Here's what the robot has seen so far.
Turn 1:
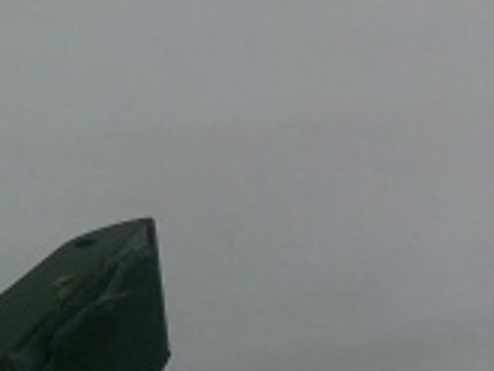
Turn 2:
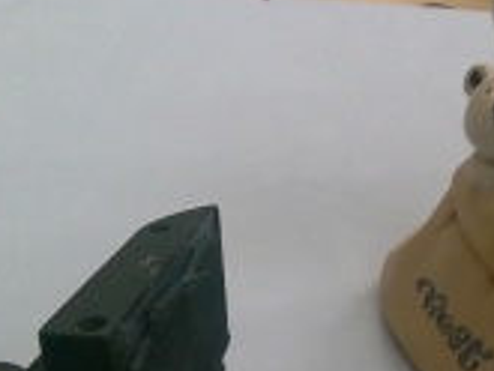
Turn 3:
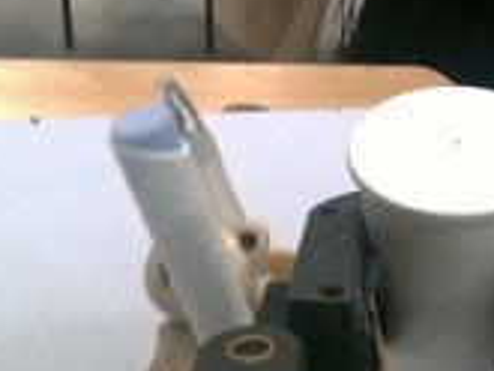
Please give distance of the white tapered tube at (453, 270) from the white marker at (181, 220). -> 5.8 centimeters
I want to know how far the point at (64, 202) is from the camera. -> 32.4 centimeters
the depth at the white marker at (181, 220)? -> 12.7 centimeters
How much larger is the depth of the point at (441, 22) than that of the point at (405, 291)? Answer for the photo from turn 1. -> 5.8 centimeters
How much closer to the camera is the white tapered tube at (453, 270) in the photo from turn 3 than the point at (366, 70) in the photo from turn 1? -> 10.6 centimeters
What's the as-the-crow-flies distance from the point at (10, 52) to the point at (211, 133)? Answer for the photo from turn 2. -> 8.8 centimeters
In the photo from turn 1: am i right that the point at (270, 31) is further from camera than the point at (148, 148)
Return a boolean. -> True
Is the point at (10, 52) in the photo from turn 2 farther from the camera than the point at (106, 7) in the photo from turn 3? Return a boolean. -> False
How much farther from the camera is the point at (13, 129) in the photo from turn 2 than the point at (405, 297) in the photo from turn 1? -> 11.6 centimeters
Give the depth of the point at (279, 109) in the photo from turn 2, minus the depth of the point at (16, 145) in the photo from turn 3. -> -4.6 centimeters
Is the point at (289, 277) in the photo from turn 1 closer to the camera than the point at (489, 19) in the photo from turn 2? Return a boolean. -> True
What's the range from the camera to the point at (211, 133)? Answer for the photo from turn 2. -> 28.3 centimeters
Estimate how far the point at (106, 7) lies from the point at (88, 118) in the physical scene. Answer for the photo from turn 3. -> 194.3 centimeters
